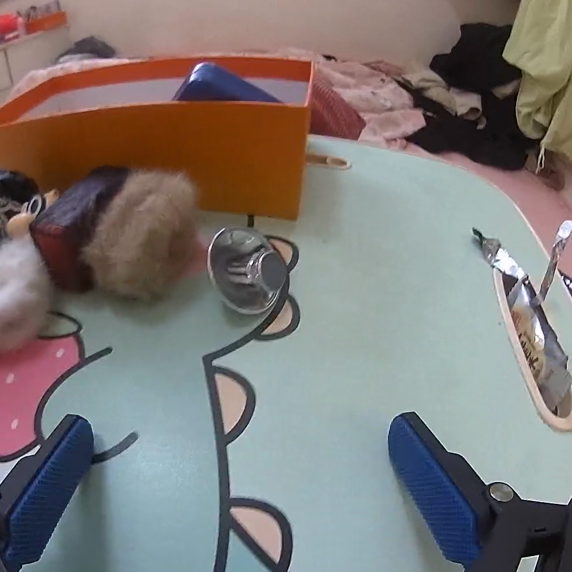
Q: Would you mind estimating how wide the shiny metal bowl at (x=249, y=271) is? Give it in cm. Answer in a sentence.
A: The shiny metal bowl at (x=249, y=271) is approximately 3.7 centimetres in width.
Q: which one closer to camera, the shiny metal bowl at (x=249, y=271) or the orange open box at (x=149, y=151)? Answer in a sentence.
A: Of the orange open box at (x=149, y=151) and the shiny metal bowl at (x=249, y=271), the one nearer the lens is the shiny metal bowl.
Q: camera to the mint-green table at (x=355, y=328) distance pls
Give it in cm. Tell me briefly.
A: The mint-green table at (x=355, y=328) sits 14.1 centimetres from the camera.
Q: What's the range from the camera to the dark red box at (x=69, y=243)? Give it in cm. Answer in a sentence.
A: The range from the camera to the dark red box at (x=69, y=243) is 13.1 centimetres.
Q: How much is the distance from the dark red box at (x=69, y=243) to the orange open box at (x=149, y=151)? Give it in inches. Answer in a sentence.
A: Between the dark red box at (x=69, y=243) and the orange open box at (x=149, y=151), the distance is 2.7 inches.
